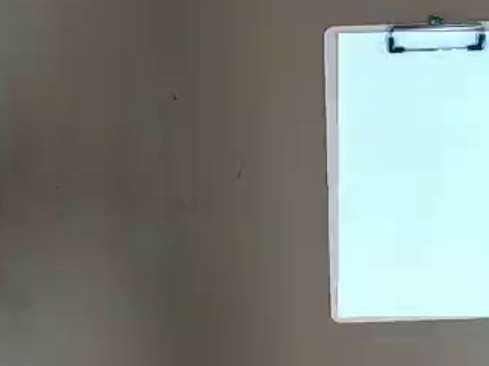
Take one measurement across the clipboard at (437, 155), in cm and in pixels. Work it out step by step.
Physical span ≈ 31.4 cm
Opposite edges: (435, 17), (440, 318)
Apparent span = √((440 − 435)² + (318 − 17)²) = 301 px
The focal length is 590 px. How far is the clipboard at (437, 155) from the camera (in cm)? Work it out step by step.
Depth = focal length × physical span ÷ apparent span = 590 × 31.4 ÷ 301 = 61.5 cm
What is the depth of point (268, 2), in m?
0.583
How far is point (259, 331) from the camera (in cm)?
63.5
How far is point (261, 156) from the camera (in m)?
0.606
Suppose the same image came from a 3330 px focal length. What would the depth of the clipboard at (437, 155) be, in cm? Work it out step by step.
Depth = focal length × physical span ÷ apparent span = 3330 × 31.4 ÷ 301 = 347.4 cm
